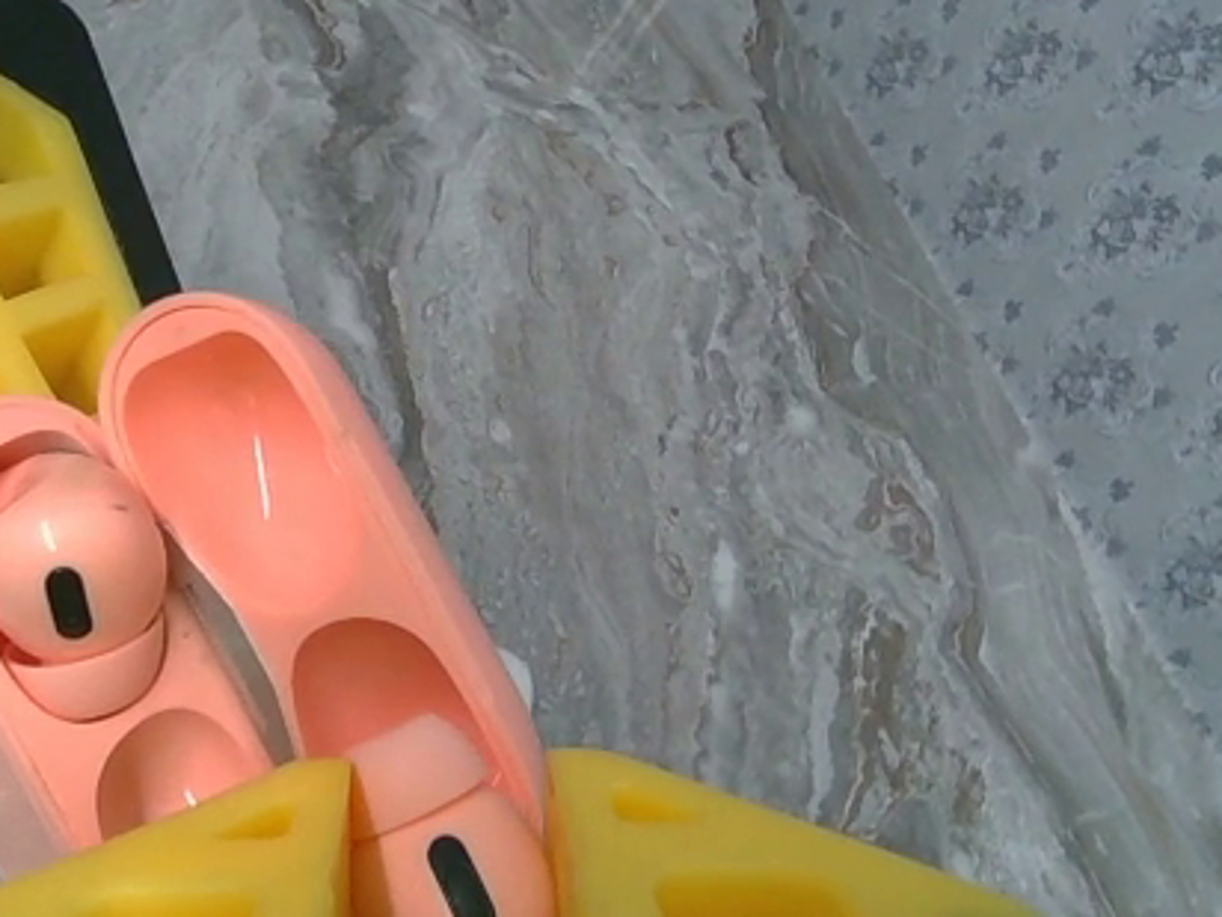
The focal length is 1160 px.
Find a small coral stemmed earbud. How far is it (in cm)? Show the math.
Position in the image: (57, 547)
Endpoints: (15, 463), (135, 702)
Size in the image = √((135 - 15)² + (702 - 463)²) = 267 px
True size ≈ 2.3 cm
Distance = focal length × true size / size in the image = 1160 × 2.3 / 267 = 10.0 cm
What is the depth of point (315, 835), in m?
0.08
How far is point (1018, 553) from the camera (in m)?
0.58
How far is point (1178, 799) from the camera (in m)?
0.54
